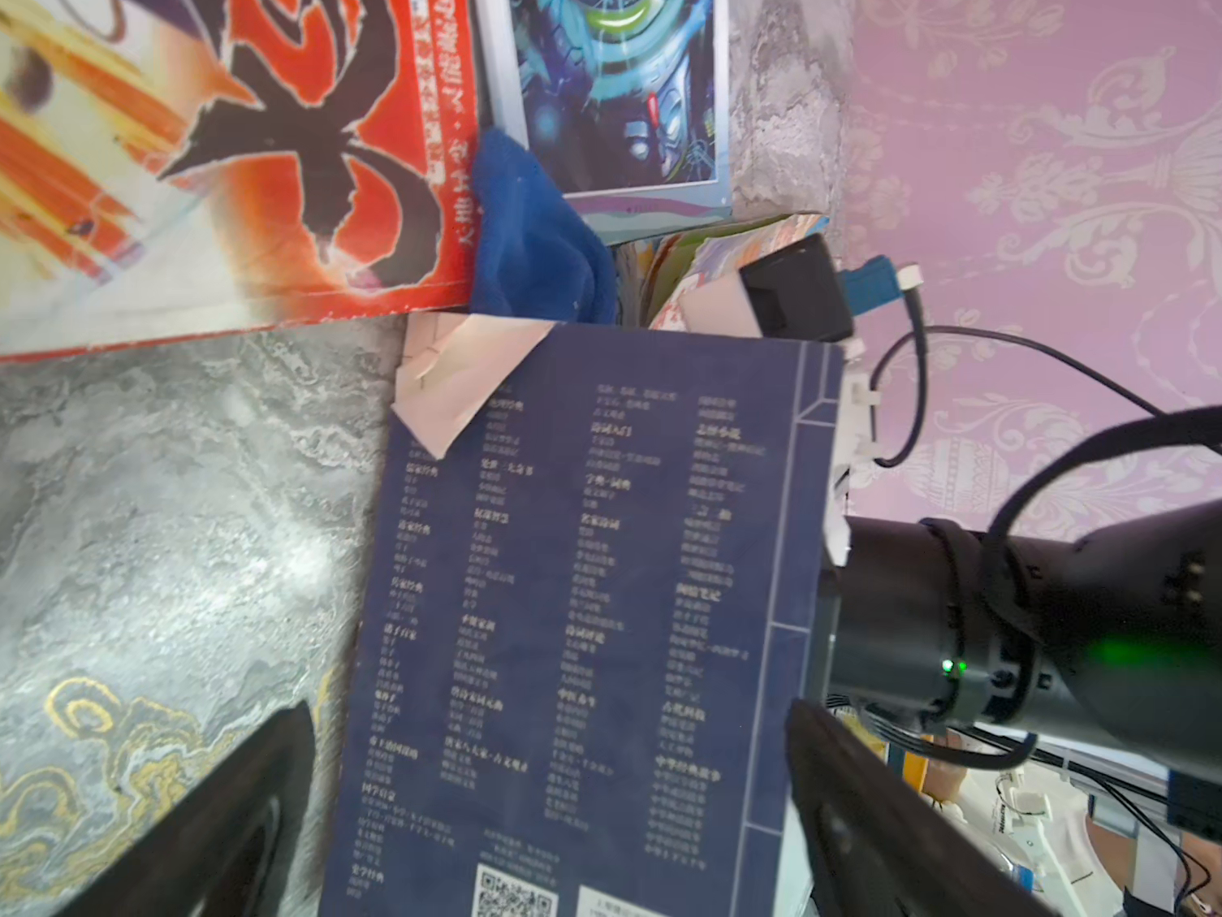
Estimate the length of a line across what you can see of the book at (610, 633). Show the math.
True size ≈ 12.9 cm
Edges: (363, 606), (807, 656)
Size in the image = √((807 - 363)² + (656 - 606)²) = 447 px
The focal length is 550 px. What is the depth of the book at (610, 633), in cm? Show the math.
Distance = focal length · true size / size in the image = 550 · 12.9 / 447 = 15.9 cm
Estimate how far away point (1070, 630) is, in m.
0.154
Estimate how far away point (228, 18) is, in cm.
12.2
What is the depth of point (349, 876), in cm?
17.1
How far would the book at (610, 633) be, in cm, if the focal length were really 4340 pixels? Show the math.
Distance = focal length · true size / size in the image = 4340 · 12.9 / 447 = 125.2 cm
